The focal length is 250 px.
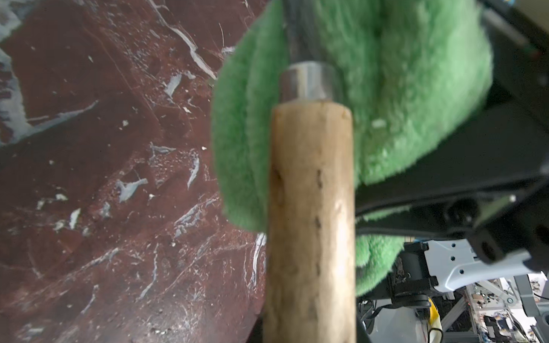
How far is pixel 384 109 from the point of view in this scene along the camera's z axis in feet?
0.198

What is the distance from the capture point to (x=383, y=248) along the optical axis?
0.108m

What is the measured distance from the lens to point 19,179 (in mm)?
169

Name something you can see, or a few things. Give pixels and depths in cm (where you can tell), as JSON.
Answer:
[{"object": "green rag", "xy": [396, 57]}, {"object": "metal ferrule", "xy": [309, 80], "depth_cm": 5.7}, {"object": "blade", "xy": [292, 10]}]

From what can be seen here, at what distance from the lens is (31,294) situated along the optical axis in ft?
0.525

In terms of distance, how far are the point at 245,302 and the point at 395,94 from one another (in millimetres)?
262

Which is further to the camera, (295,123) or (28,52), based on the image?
(28,52)

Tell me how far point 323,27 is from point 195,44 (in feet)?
0.980

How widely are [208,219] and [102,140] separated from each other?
108 mm

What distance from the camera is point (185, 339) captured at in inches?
8.48

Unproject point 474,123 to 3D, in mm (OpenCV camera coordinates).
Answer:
(57, -13, 65)

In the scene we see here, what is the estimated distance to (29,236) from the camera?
0.166 meters

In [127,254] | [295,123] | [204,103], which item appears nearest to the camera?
[295,123]

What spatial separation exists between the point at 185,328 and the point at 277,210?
0.677 feet

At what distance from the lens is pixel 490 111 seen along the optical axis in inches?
2.52

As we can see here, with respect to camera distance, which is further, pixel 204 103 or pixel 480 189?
pixel 204 103

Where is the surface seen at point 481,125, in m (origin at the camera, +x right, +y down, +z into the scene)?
(0.059, -0.012, 0.064)

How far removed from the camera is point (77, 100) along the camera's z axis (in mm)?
203
